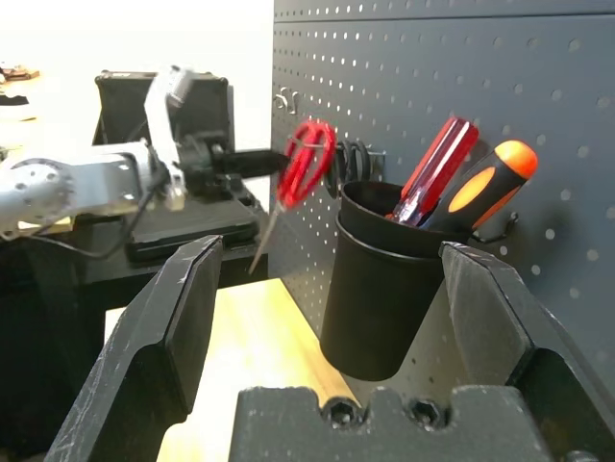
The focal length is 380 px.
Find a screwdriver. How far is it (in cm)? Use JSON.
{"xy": [494, 180], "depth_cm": 19.0}
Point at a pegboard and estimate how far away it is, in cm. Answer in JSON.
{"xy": [528, 74], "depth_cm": 21.9}
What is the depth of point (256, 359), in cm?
52.3
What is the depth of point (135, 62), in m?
1.409
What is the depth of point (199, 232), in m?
0.937
